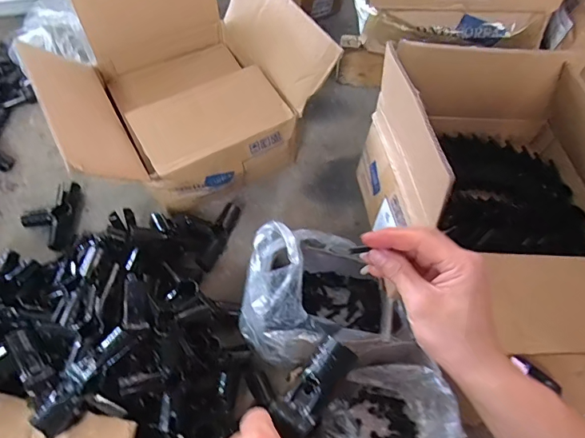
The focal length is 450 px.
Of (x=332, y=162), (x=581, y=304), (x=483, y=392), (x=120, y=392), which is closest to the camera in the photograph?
(x=483, y=392)

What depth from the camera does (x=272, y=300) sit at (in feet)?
2.100

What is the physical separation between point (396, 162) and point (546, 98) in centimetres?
29.5

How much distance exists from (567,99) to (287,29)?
0.487 m

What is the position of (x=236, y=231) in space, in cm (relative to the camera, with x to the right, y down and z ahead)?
(-10.4, 2.3, 83.1)

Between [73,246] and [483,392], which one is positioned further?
[73,246]

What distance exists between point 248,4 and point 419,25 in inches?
13.08

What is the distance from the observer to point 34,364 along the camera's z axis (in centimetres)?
54.0

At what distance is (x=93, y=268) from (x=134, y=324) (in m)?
0.125

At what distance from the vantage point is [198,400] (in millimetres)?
621

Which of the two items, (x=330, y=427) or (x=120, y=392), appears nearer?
(x=120, y=392)

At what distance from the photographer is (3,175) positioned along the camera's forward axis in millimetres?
878

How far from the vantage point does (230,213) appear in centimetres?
82.6

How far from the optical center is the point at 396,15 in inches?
31.78

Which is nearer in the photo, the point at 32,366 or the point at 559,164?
the point at 32,366

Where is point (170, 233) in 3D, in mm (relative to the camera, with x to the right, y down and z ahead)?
(-206, 25, 760)

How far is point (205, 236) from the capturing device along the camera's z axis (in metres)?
0.800

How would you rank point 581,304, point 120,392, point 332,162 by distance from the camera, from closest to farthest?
point 120,392
point 581,304
point 332,162

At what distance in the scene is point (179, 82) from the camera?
96.9cm

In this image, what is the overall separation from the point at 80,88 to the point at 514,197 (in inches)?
29.77

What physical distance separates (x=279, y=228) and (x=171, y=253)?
0.650ft

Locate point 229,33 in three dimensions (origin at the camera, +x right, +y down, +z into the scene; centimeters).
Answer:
(-13.4, -39.6, 95.7)

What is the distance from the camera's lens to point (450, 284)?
349mm
